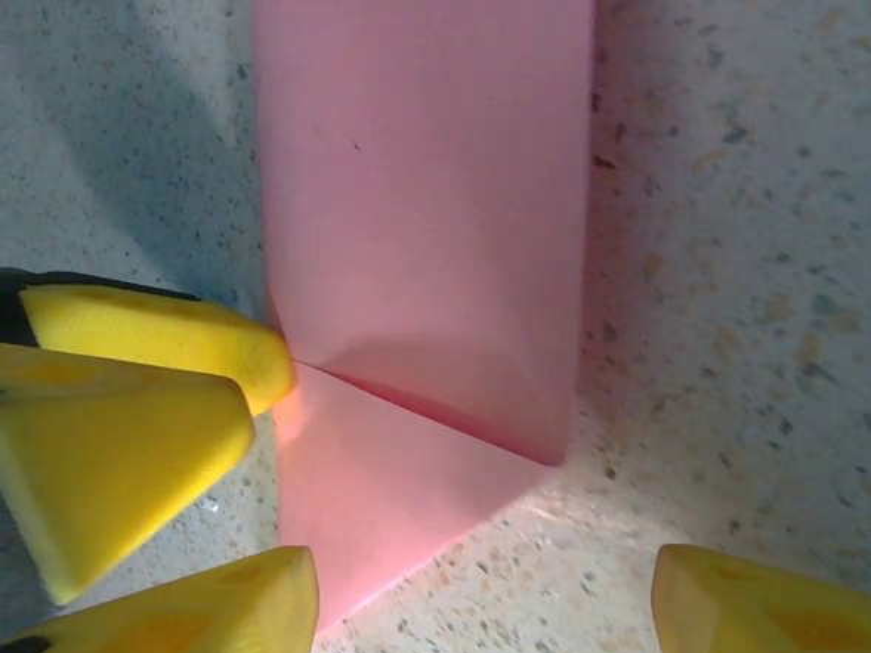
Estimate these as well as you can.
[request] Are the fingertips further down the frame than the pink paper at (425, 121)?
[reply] Yes.
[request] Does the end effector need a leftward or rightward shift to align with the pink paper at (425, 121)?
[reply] It's left for the pink paper at (425, 121).
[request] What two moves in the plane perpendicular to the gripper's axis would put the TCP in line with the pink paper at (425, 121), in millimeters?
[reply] It's 12 millimeters left and 64 millimeters up.
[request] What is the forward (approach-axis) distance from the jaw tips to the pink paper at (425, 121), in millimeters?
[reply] Around 56 millimeters forward.
